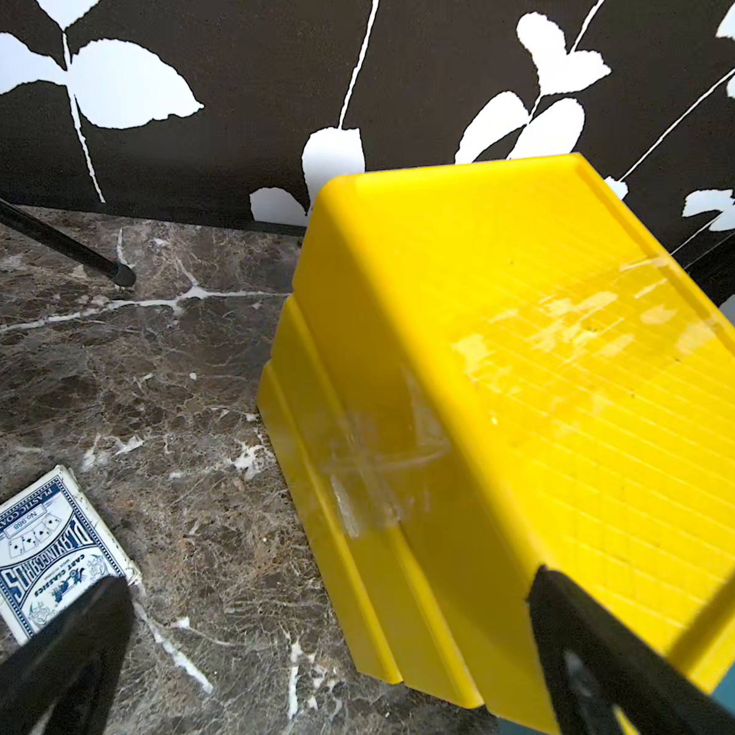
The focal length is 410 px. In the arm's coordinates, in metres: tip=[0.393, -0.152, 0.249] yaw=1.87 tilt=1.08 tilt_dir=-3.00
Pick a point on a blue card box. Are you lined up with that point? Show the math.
Blue card box: at (45, 554)
Spot straight below the gripper: (234, 629)
Gap right in the picture ≈ -0.124 m
Gap up in the picture ≈ 0.036 m
Picture right, in the arm's axes = (cos(yaw), sin(yaw)) = (cos(1.87), sin(1.87)) = (-0.295, 0.956)
Picture up, in the arm's axes = (-sin(yaw), cos(yaw)) = (-0.956, -0.295)
Move = gap right × picture right + gap up × picture up = -0.124 × (-0.295, 0.956) + 0.036 × (-0.956, -0.295) = (0.002, -0.129) m
Goal = tip + move = (0.393, -0.152) + (0.002, -0.129) = (0.395, -0.281) m
Distance to move = √(0.002² + (-0.129)²) = 0.129 m
Lined up (within 0.02 m)? 0.129 ≥ 0.02, so no
